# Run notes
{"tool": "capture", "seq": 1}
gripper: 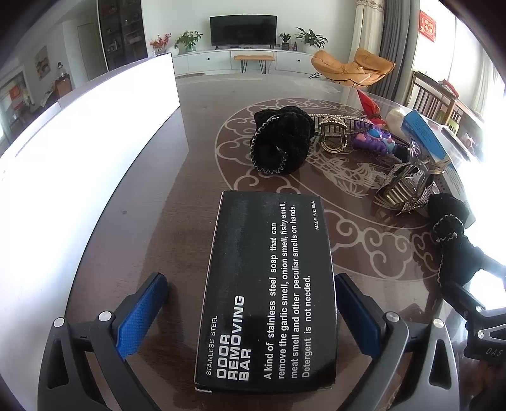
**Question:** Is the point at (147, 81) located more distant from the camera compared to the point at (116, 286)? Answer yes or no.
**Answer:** Yes

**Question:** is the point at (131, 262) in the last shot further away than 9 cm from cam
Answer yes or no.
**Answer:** Yes

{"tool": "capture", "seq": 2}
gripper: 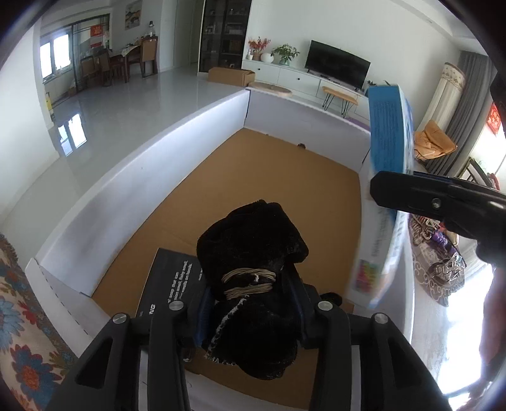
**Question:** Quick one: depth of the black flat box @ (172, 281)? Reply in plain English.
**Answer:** Depth: 18.3 cm.

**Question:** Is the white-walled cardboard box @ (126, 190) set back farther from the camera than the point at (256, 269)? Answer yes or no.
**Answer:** Yes

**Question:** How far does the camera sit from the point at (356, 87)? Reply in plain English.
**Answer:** 199.7 cm, roughly.

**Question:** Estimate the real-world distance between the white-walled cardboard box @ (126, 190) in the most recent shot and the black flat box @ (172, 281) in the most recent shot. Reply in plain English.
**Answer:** My estimate is 11.3 cm.

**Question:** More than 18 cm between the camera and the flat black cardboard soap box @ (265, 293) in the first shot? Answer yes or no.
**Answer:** No

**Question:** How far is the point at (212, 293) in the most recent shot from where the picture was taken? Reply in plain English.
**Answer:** Roughly 10.3 cm from the viewpoint.

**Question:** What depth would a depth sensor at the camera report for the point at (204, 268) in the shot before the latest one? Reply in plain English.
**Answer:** About 12.1 cm.

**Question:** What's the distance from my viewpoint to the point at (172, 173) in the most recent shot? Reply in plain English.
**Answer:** It's about 26.0 cm away.

